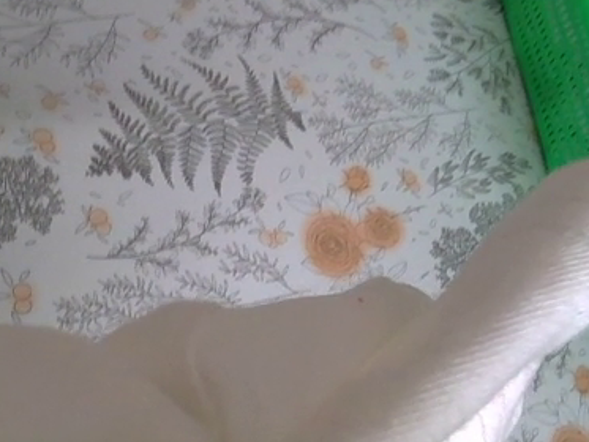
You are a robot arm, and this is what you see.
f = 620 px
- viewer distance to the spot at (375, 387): 6.7 centimeters
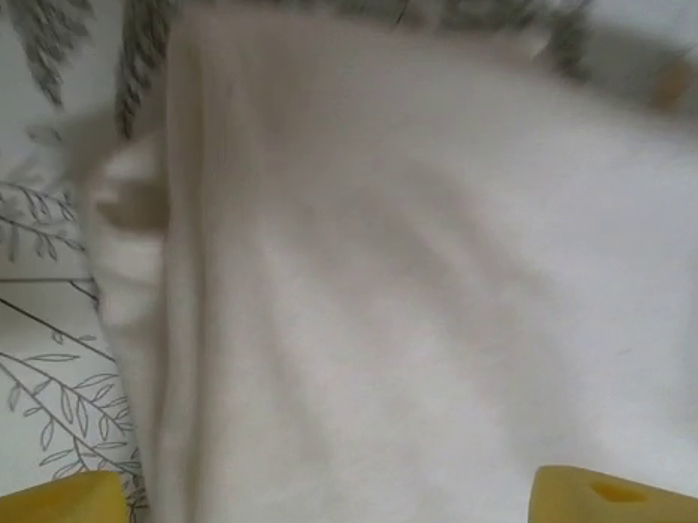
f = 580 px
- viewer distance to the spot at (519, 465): 16.3 centimeters
